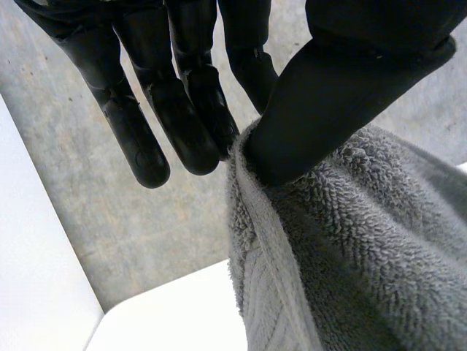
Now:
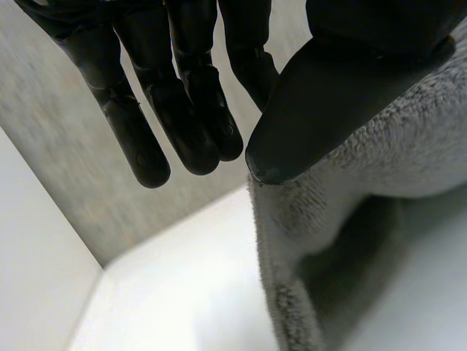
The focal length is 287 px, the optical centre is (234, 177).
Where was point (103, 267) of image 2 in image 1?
[105, 311]
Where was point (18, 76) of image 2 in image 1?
[55, 106]
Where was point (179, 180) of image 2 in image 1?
[196, 229]
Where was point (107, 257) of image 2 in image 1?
[110, 300]
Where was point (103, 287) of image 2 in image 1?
[100, 339]
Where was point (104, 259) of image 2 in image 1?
[107, 301]
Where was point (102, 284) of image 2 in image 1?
[99, 335]
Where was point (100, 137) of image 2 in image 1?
[124, 176]
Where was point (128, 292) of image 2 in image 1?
out of view
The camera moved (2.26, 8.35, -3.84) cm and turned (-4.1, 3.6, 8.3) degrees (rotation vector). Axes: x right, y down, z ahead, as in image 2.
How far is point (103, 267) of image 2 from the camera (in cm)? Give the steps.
Match in image 1: (105, 311)
Lens distortion: small
Corrected for the turn = (105, 311) rotated by (4.1, -3.6, -8.3) degrees = (107, 308)
Parallax in y = 308 - 267 = 41 px
Pixels from centre = 308 - 177 = 131 px
Depth = (focal length * move down - pixels from centre * move ahead) / parallax = (287 * 8.35 - 131 * (-3.84)) / 41 = (2396.45 - (-503.04)) / 41 = 2899.49 / 41 = 70.7 cm
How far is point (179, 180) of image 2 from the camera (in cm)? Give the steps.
Match in image 1: (196, 229)
Lens distortion: small
Corrected for the turn = (196, 229) rotated by (4.1, -3.6, -8.3) degrees = (185, 215)
Parallax in y = 215 - 180 = 35 px
Pixels from centre = 215 - 177 = 38 px
Depth = (focal length * move down - pixels from centre * move ahead) / parallax = (287 * 8.35 - 38 * (-3.84)) / 35 = (2396.45 - (-145.92)) / 35 = 2542.37 / 35 = 72.6 cm
